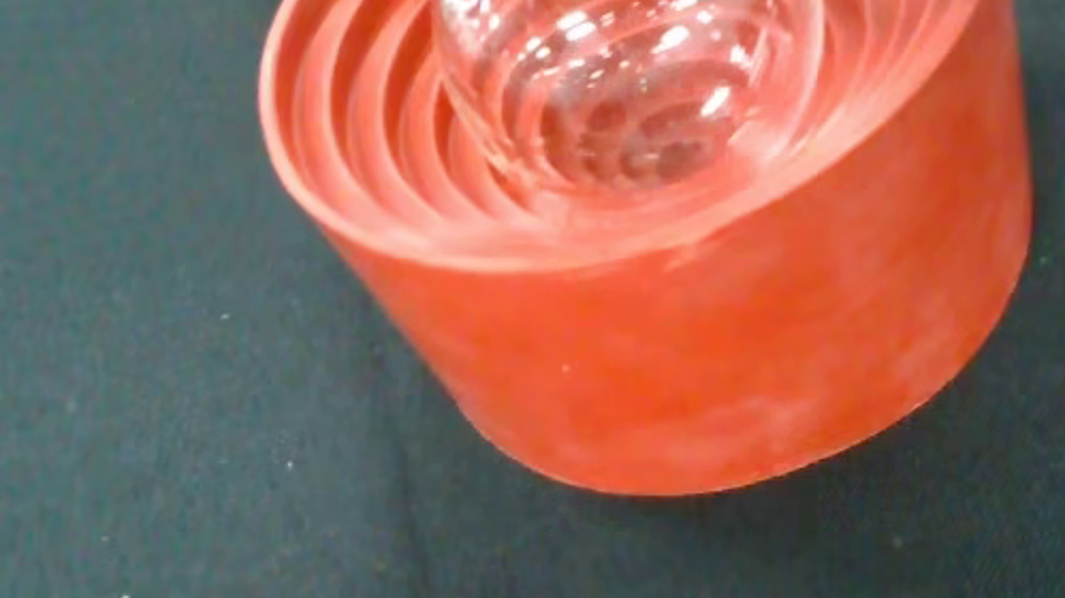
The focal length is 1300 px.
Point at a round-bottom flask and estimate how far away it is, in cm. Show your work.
Pixel: (626, 30)
Endpoints: (436, 27), (822, 27)
Apparent span = 822 - 436 = 386 px
Actual span ≈ 4.8 cm
Depth = focal length · actual span / apparent span = 1300 · 4.8 / 386 = 16.2 cm
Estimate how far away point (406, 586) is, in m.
0.178
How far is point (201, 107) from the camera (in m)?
0.254
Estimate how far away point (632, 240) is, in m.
0.136
